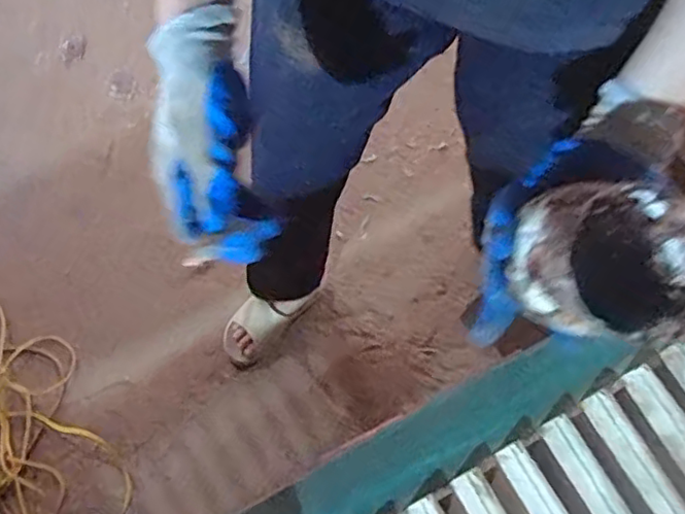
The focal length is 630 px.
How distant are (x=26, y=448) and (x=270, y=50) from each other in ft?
2.87

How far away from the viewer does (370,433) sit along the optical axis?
44.38 inches

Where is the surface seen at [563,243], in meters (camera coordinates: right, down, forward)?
(0.117, -0.006, 0.344)

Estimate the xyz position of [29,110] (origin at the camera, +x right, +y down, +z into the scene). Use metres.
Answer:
(-0.681, -0.315, 1.362)

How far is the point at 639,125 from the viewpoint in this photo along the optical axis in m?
0.42

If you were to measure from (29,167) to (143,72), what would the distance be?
32.2 cm

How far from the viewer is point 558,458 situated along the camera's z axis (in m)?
0.47

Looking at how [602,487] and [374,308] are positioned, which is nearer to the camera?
[602,487]

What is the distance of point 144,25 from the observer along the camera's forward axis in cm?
146.9

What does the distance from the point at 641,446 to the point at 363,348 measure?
30.24 inches

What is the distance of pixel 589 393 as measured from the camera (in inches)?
19.44

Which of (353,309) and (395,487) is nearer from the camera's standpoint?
(395,487)

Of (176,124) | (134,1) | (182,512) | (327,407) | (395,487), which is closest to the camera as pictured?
(176,124)

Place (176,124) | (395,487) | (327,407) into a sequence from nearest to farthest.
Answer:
(176,124) → (395,487) → (327,407)

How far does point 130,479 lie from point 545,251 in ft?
3.16

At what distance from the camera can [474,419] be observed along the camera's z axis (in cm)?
47.8

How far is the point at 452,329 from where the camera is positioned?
4.049ft

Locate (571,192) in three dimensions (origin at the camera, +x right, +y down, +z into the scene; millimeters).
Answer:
(129, -36, 371)

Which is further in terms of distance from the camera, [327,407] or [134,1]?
[134,1]

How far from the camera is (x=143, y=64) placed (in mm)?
1409

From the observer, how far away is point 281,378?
3.870 ft

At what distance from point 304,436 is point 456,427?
0.70m

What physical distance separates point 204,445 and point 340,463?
71.9 centimetres
